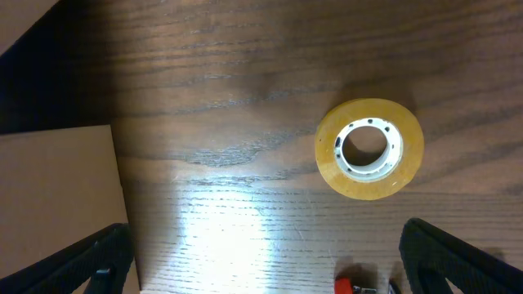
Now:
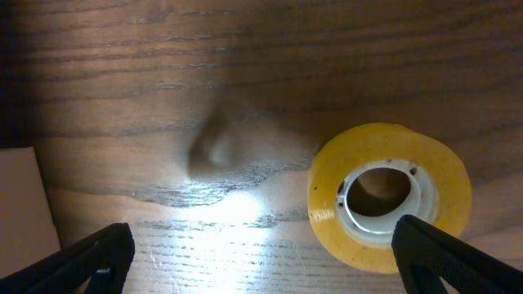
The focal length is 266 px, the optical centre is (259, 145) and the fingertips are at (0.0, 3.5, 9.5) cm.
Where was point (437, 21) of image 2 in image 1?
[399, 28]
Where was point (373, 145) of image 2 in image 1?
[357, 108]
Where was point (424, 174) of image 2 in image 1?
[393, 128]
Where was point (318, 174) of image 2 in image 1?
[321, 131]
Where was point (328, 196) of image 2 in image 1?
[328, 144]
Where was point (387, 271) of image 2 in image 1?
[372, 198]
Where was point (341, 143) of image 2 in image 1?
[336, 109]
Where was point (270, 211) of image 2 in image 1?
[287, 166]
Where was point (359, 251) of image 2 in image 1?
[351, 185]
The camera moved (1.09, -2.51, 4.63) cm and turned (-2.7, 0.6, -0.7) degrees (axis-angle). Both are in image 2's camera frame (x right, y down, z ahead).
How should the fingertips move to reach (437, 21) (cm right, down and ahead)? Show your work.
Same point in image 1: (399, 28)
Lens distortion: small
Without the rotation = (399, 28) rotated by (2.7, -0.6, 0.7) degrees = (400, 15)
Disparity in x = 400 - 437 = -37 px
Pixels from centre = 400 - 259 = 141 px
Depth = (focal length * move right - pixels from centre * move ahead) / disparity = (266 * 1.09 - 141 * 4.63) / (-37) = (289.94 - 652.83) / (-37) = -362.89 / (-37) = 9.8 cm
Right of the camera = (x - centre x) * depth / focal length = (437 - 259) * 9.8 / 266 = 6.6 cm
Down from the camera = (y - centre y) * depth / focal length = (21 - 145) * 9.8 / 266 = -4.6 cm
From the fingertips = (right, down, depth) - fingertips = (6.6, -4.6, 9.8) - (0.0, 3.5, 9.5) = (6.6, -8.1, 0.3) cm
Between the fingers? no
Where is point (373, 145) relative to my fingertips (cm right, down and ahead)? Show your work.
Same point in image 1: (357, 108)
Lens distortion: small
Without the rotation = (357, 108) rotated by (2.7, -0.6, 0.7) degrees = (355, 96)
Disparity in y = 96 - 145 = -49 px
Pixels from centre = 96 - 145 = -49 px
Depth = (focal length * move down - pixels from centre * move ahead) / disparity = (266 * (-2.51) - (-49) * 4.63) / (-49) = (-667.66 - (-226.87)) / (-49) = -440.79 / (-49) = 9.0 cm
Right of the camera = (x - centre x) * depth / focal length = (373 - 259) * 9.0 / 266 = 3.9 cm
Down from the camera = (y - centre y) * depth / focal length = (145 - 145) * 9.0 / 266 = 0.0 cm
From the fingertips = (right, down, depth) - fingertips = (3.9, 0.0, 9.0) - (0.0, 3.5, 9.5) = (3.9, -3.5, -0.5) cm
Between the fingers? no
